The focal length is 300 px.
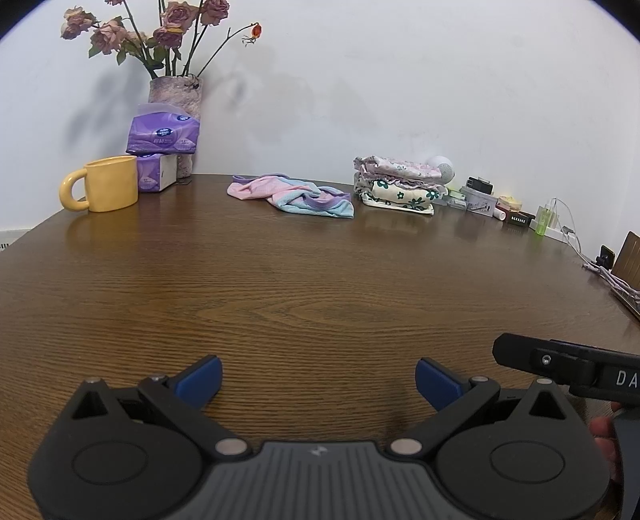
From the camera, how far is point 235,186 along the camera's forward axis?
52.0 centimetres

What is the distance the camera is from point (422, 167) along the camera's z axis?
58.6 centimetres

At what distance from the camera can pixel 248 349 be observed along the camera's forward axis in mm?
179

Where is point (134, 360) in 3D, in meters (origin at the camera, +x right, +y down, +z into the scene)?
(-0.112, 0.042, 0.150)

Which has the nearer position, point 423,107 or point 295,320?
point 295,320

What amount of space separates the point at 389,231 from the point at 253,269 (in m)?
0.241

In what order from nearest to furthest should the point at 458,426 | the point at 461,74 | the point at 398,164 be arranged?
the point at 458,426 → the point at 398,164 → the point at 461,74

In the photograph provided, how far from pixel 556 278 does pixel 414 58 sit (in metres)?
0.648

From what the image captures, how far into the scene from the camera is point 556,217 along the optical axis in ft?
2.412

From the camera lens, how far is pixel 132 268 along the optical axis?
23.9 cm

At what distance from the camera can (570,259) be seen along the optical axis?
1.875 feet

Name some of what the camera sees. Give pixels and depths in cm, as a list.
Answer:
- brown wooden table (304,288): 25.0 cm
- yellow mug (105,183): 34.5 cm

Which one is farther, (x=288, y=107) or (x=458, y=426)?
(x=288, y=107)

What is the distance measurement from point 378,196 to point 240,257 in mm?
364

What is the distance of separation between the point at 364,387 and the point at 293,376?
42 mm

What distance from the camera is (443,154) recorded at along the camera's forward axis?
73.9 centimetres

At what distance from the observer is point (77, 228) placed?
1.002 feet

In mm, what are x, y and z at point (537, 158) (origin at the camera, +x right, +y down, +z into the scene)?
(760, -460, 760)
